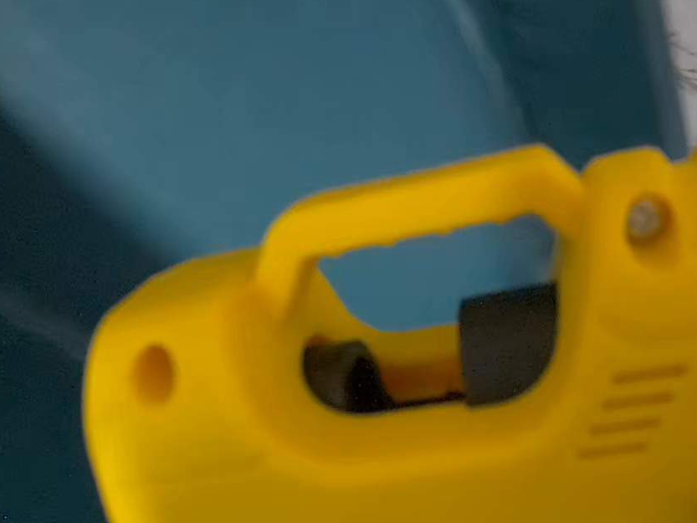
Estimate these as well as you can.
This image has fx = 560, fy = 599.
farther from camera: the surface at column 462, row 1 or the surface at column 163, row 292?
surface at column 462, row 1
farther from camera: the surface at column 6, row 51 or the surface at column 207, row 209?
surface at column 207, row 209
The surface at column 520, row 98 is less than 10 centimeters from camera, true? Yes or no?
no
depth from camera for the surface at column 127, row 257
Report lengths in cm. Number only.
15.7
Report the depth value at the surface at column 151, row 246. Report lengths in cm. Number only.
15.7
